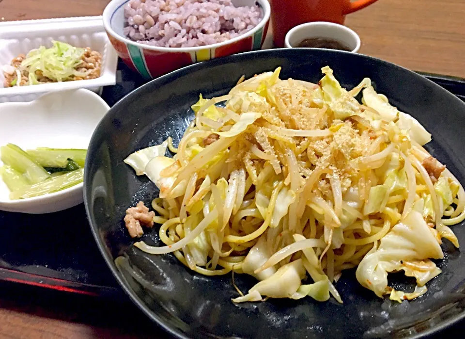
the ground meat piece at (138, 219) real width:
18 millimetres
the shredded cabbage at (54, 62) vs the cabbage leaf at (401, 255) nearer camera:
the cabbage leaf
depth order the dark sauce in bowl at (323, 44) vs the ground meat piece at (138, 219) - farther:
the dark sauce in bowl
